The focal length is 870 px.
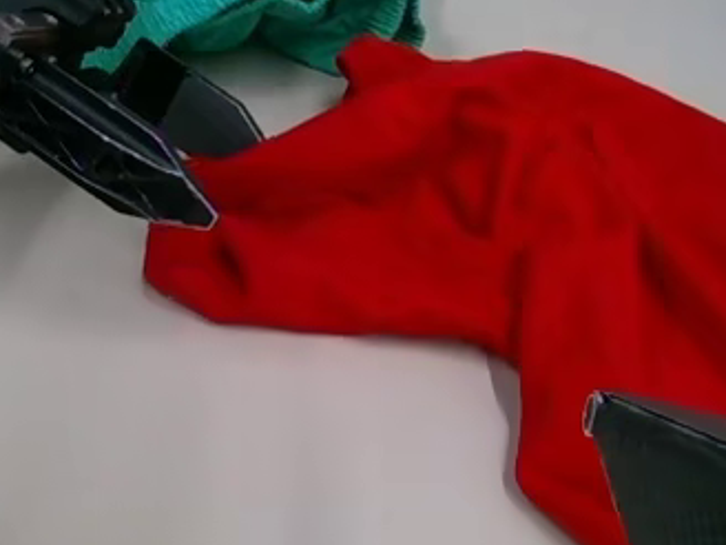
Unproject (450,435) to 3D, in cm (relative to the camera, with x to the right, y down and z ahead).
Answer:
(2.5, 4.8, 25.9)

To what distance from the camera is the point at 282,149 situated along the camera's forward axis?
0.34m

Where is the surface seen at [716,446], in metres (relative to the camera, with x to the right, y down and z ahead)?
(0.032, 0.016, 0.082)

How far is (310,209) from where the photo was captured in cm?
33.6

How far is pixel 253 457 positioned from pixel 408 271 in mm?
95

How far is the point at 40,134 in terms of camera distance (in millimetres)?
268

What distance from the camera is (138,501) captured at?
232 millimetres

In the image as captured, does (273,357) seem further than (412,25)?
No

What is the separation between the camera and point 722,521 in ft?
0.26

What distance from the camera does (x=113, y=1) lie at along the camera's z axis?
29.7 centimetres

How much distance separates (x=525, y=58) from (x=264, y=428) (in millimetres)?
208

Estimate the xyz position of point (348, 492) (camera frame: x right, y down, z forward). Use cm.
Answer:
(-0.4, 6.1, 24.0)

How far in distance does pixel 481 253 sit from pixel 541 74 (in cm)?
10.5

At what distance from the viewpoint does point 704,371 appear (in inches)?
11.40

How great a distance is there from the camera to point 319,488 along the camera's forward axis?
0.789 ft

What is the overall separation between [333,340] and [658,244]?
0.12 meters

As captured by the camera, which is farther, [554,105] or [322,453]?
[554,105]

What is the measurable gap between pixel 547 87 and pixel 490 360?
14.6 cm

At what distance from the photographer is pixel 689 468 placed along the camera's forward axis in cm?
8.6

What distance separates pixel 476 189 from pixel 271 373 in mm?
117

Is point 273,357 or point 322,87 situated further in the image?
point 322,87
